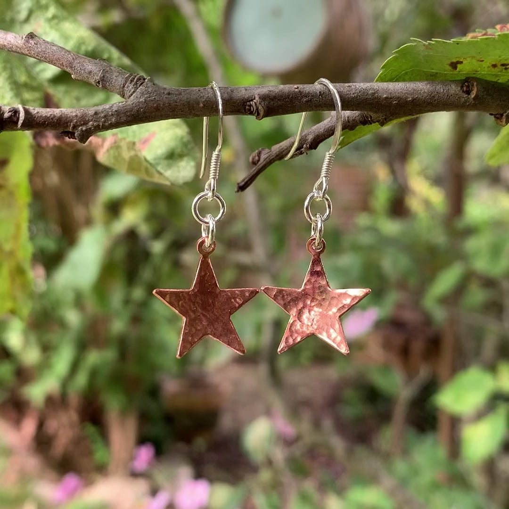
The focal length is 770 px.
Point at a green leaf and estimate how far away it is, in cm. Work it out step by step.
Location: (149, 151)
Edges: (91, 145), (195, 156)
Size in pixels = √((195 - 91)² + (156 - 145)²) = 105 px
True size ≈ 1.9 cm
Distance from the camera = focal length × true size / size in pixels = 770 × 1.9 / 105 = 13.9 cm
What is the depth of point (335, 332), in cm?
14.0
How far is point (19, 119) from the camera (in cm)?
10.9
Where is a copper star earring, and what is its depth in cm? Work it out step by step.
Location: (316, 285)
Edges: (312, 334), (326, 80)
Size in pixels = √((326 - 312)² + (334 - 80)²) = 254 px
True size ≈ 4.7 cm
Distance from the camera = focal length × true size / size in pixels = 770 × 4.7 / 254 = 14.2 cm
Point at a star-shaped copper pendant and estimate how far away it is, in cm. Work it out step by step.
Location: (207, 306)
Edges: (198, 240), (211, 337)
Size in pixels = √((211 - 198)² + (337 - 240)²) = 98 px
True size ≈ 1.8 cm
Distance from the camera = focal length × true size / size in pixels = 770 × 1.8 / 98 = 14.1 cm
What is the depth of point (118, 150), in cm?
14.2
